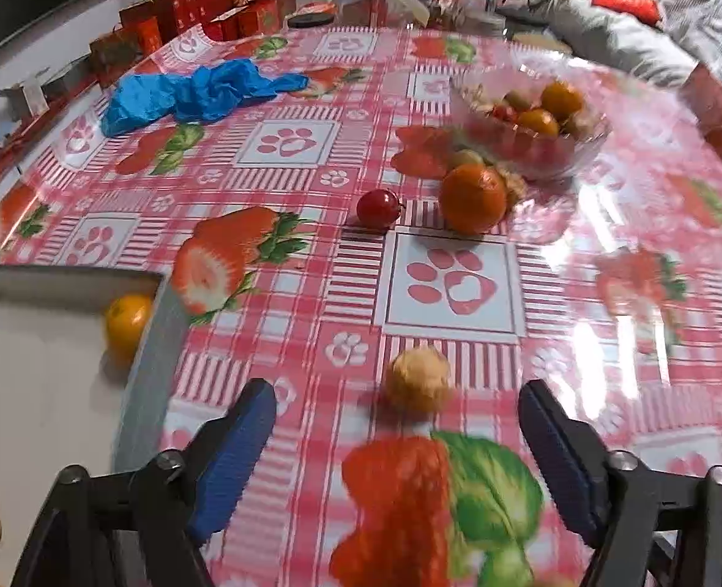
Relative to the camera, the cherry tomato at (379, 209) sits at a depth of 208 mm.
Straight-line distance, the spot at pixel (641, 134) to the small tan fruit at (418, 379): 376 mm.
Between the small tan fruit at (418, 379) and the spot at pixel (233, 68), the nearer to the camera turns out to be the small tan fruit at (418, 379).
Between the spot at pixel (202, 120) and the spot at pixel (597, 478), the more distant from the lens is the spot at pixel (202, 120).
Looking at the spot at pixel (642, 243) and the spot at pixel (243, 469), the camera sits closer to the spot at pixel (243, 469).
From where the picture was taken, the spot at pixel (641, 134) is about 296 mm away.
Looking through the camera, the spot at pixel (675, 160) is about 272 mm away.
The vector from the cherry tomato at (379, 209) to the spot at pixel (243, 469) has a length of 157 mm.
